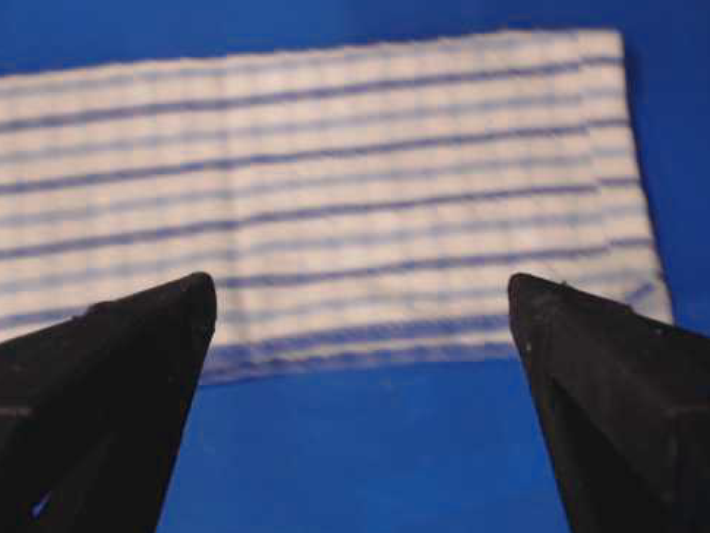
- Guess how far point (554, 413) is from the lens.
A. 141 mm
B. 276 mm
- A
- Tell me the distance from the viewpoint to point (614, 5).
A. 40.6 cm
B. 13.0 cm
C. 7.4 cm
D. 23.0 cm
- A
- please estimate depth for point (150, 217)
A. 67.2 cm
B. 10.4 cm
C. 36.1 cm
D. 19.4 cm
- C
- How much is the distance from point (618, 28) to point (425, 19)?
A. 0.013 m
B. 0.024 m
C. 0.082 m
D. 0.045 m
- C
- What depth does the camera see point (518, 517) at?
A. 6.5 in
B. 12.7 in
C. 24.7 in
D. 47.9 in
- B
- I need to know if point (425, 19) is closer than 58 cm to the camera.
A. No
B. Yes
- B
